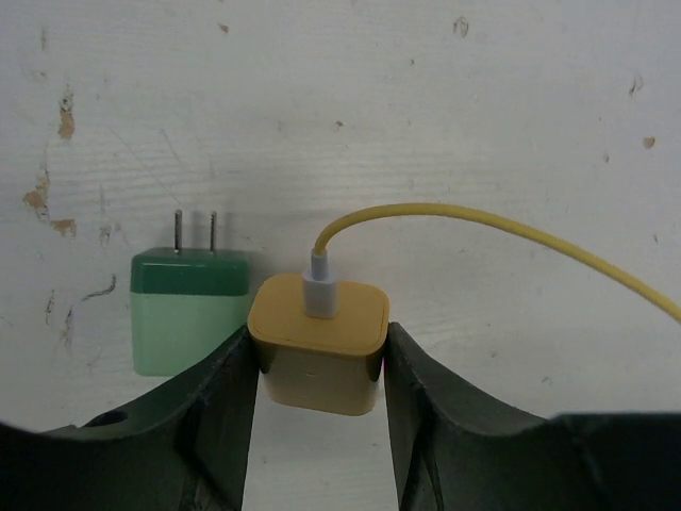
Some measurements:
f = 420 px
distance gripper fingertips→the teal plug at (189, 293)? 4.9 centimeters
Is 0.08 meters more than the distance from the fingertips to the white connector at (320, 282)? yes
